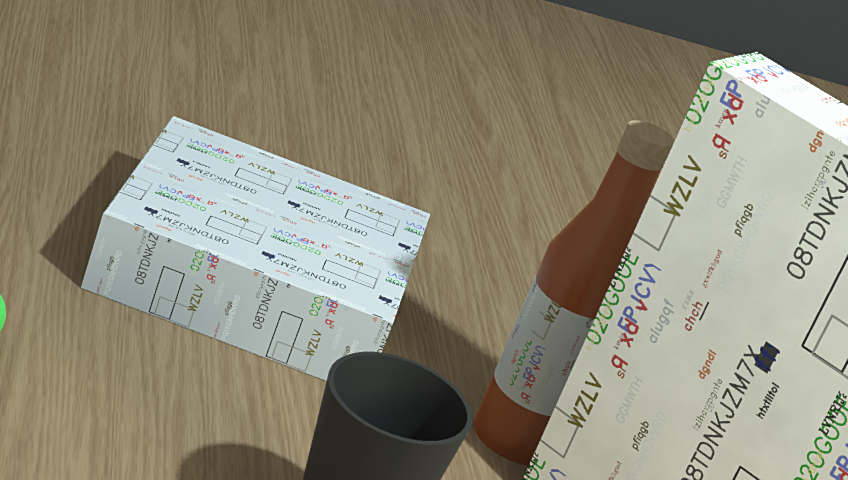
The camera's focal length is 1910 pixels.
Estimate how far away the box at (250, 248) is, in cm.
121.7
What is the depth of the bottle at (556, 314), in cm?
124.2
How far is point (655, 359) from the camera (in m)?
1.107
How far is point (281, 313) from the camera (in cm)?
120.8
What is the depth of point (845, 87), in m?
2.089
